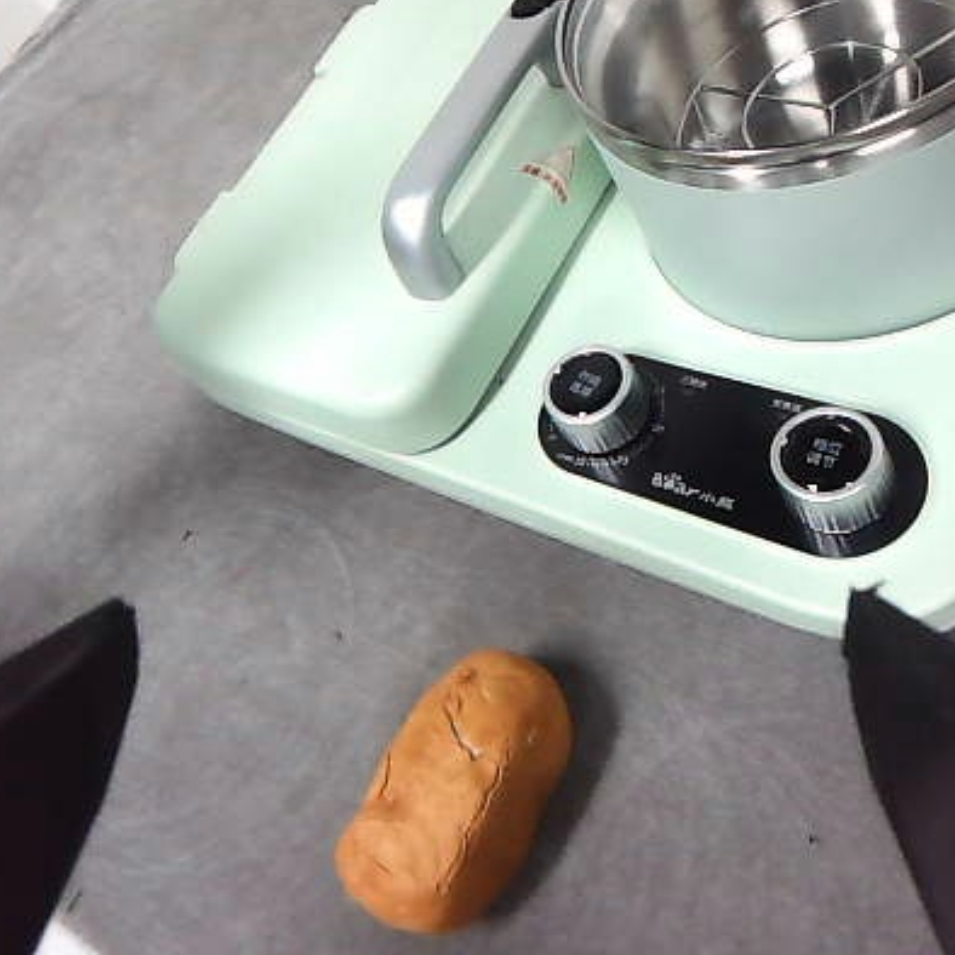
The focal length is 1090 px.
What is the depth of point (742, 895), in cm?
33.7
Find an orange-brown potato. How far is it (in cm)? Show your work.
Location: (452, 786)
Edge pixels: (386, 753), (536, 832)
Span in the image = sqrt((536 - 386)**2 + (832 - 753)**2) = 170 px
Real span ~ 5.7 cm
Distance from the camera = focal length * real span / span in the image = 1090 * 5.7 / 170 = 36.5 cm
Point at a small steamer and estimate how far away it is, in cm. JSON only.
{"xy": [835, 238], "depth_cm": 32.2}
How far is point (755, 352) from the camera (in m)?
0.377
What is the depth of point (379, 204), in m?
0.453
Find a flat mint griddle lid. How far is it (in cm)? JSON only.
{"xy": [352, 277], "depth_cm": 43.6}
